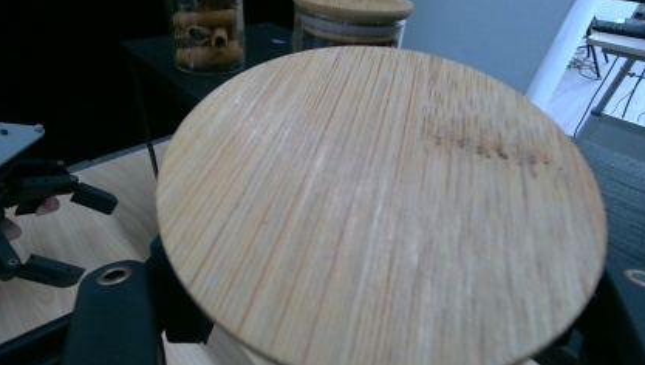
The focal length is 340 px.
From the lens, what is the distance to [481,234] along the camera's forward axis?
0.065 meters

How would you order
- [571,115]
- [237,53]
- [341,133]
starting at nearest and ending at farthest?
[341,133], [237,53], [571,115]

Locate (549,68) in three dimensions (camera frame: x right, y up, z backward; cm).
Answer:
(104.7, 52.4, -153.6)

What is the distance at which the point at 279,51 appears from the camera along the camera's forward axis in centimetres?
33.5

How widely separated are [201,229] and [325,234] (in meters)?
0.024

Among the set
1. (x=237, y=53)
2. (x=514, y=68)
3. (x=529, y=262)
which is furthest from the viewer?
(x=514, y=68)

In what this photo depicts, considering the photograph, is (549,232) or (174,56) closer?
(549,232)

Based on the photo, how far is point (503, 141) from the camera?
0.270 ft

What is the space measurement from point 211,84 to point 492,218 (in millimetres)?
244

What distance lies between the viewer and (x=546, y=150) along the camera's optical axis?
3.15 inches

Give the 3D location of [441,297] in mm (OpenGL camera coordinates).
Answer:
(20, -19, -57)

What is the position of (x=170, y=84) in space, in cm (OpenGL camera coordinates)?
(-12.0, 7.8, -26.6)

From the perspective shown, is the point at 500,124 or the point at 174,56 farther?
the point at 174,56

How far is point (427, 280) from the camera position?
59mm

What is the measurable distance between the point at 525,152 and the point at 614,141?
171.7cm

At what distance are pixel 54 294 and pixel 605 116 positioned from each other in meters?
1.756

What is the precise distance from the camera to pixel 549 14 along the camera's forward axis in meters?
1.304

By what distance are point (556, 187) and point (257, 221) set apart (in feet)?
0.210

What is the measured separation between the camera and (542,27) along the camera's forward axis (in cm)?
133.2

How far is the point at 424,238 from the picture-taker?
6.4 centimetres

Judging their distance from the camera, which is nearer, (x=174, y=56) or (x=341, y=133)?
(x=341, y=133)

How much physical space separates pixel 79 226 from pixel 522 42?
1622mm

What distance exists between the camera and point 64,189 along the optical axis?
29.1 centimetres
